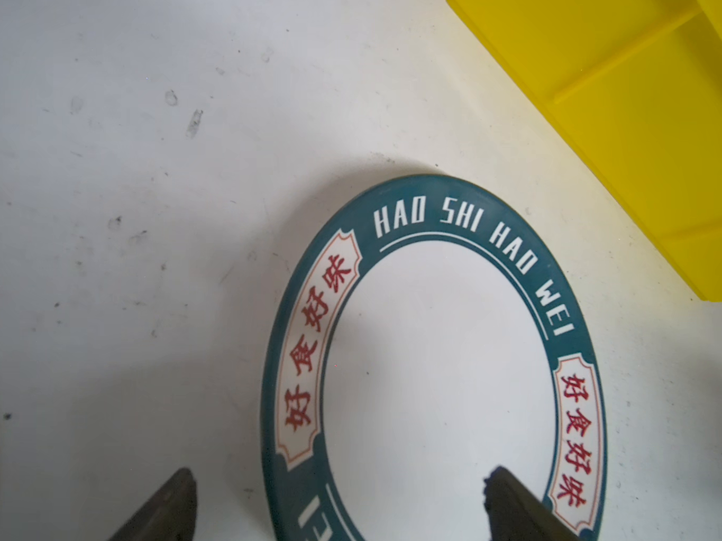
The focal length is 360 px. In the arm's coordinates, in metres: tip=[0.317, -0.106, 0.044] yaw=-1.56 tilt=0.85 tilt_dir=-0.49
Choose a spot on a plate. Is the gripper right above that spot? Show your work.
Plate: at (431, 372)
Where the gripper would land: (302, 470)
Error right in the picture ≈ 0.065 m
Error up in the picture ≈ 0.028 m
Picture right, in the arm's axes = (cos(yaw), sin(yaw)) = (cos(-1.56), sin(-1.56)) = (0.011, -1.000)
Picture up, in the arm's axes = (-sin(yaw), cos(yaw)) = (1.000, 0.011)
Move = error right × picture right + error up × picture up = 0.065 × (0.011, -1.000) + 0.028 × (1.000, 0.011) = (0.029, -0.065) m
Target = tip + move = (0.317, -0.106) + (0.029, -0.065) = (0.346, -0.171) m
Length of the move = √(0.029² + (-0.065)²) = 0.071 m
Lined up (within 0.02 m)? 0.071 ≥ 0.02, so no
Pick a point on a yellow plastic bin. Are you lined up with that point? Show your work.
Yellow plastic bin: at (685, 74)
Where the gripper would land: (302, 470)
Error right in the picture ≈ 0.193 m
Error up in the picture ≈ 0.173 m
Picture right, in the arm's axes = (cos(yaw), sin(yaw)) = (cos(-1.56), sin(-1.56)) = (0.011, -1.000)
Picture up, in the arm's axes = (-sin(yaw), cos(yaw)) = (1.000, 0.011)
Move = error right × picture right + error up × picture up = 0.193 × (0.011, -1.000) + 0.173 × (1.000, 0.011) = (0.175, -0.191) m
Target = tip + move = (0.317, -0.106) + (0.175, -0.191) = (0.492, -0.297) m
Length of the move = √(0.175² + (-0.191)²) = 0.259 m
Lined up (within 0.02 m)? 0.259 ≥ 0.02, so no
